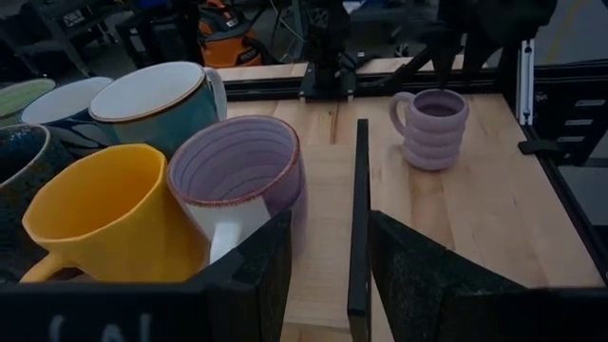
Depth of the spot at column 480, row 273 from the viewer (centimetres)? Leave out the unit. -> 6.3
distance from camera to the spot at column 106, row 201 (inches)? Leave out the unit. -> 9.2
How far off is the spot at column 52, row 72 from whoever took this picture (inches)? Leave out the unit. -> 128.1
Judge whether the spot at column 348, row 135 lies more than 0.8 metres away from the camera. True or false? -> false
